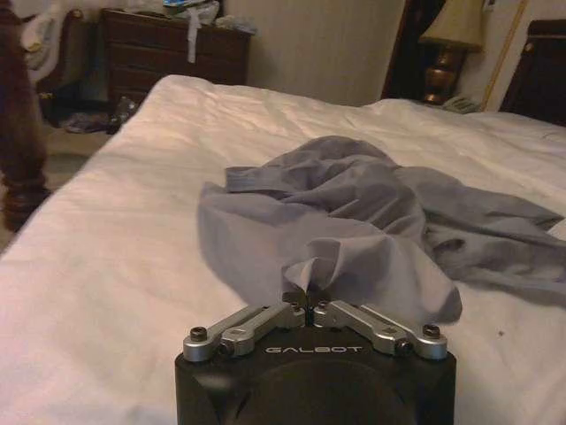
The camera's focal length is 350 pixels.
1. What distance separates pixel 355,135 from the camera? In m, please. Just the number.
1.155
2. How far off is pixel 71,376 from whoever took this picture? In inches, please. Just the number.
9.8
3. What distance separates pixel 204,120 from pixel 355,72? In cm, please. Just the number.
326.6
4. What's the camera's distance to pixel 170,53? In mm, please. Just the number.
2911
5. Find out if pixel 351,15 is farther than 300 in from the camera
no
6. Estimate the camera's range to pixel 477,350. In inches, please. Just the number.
14.6
